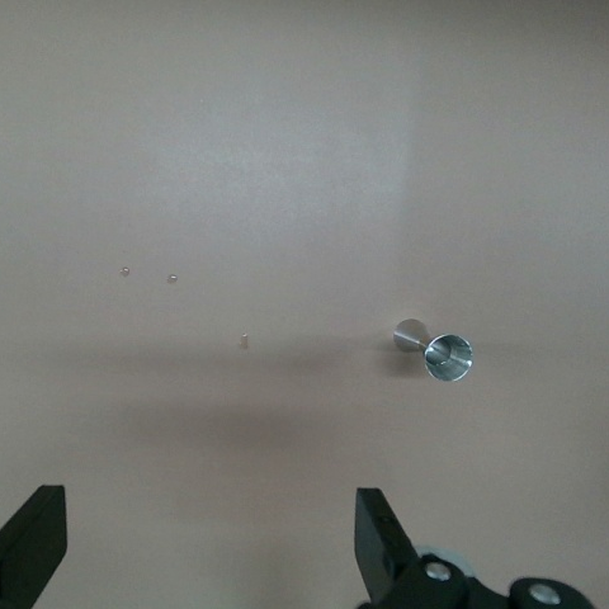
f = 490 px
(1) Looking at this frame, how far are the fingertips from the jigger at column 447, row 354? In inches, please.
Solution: 16.6 in
